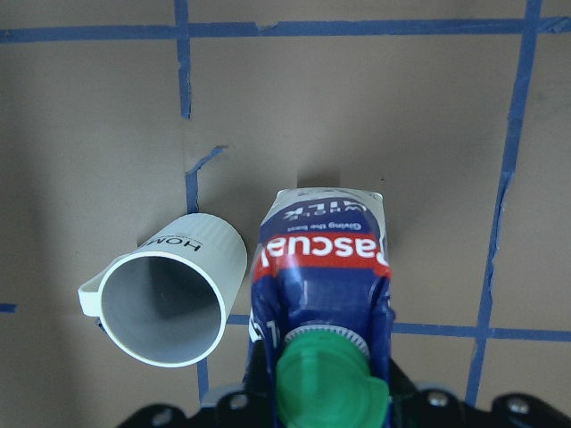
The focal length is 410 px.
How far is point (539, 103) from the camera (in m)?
0.294
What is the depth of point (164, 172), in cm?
33.5
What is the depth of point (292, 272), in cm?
13.9
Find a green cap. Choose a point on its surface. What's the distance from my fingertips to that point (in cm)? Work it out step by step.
Where the fingertips would meet: pixel (317, 363), depth ≈ 16.0 cm
Green cap: pixel (326, 385), depth ≈ 11.8 cm
Ahead = object depth - fingertip depth = 11.8 - 16.0 = -4.2 cm
Right of the fingertips ≈ -0.1 cm
Down from the fingertips ≈ -0.9 cm
Total distance = √(ahead² + right² + down²) = √((-4.2)² + (-0.1)² + (-0.9)²) = 4.3 cm
